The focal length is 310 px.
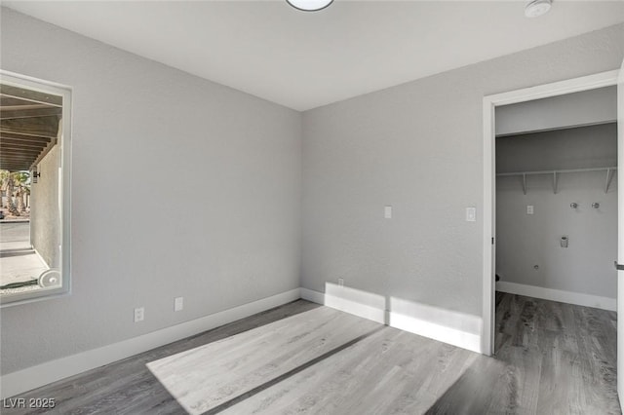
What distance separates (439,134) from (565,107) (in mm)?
1222

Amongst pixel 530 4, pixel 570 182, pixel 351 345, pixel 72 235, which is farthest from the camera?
pixel 570 182

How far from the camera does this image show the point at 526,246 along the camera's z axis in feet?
14.4

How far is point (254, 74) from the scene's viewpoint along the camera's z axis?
3.04 meters

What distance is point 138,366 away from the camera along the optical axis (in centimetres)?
243

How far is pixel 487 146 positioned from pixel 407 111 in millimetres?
896

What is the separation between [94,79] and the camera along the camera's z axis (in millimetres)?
2406

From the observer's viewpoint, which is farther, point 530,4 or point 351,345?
point 351,345

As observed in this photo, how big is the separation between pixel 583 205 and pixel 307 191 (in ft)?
11.7

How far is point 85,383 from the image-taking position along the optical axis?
2.21 metres

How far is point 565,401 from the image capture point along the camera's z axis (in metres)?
2.03

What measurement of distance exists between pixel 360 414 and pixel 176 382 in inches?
51.5

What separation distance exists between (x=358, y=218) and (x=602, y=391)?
239cm

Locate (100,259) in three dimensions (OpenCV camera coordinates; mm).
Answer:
(-1663, 411, 2436)

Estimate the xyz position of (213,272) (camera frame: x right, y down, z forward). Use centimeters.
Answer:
(-103, 67, 321)

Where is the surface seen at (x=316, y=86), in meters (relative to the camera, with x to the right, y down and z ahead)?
(0.05, -1.31, 3.34)

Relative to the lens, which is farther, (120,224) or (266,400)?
(120,224)

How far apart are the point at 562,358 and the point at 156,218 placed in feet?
12.1

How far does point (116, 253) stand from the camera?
2520mm

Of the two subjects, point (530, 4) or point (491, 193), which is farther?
point (491, 193)

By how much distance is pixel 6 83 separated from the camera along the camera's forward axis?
2.10 metres

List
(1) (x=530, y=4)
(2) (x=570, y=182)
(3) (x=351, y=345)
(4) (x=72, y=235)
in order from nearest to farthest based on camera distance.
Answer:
(1) (x=530, y=4) → (4) (x=72, y=235) → (3) (x=351, y=345) → (2) (x=570, y=182)

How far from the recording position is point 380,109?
3.44 m
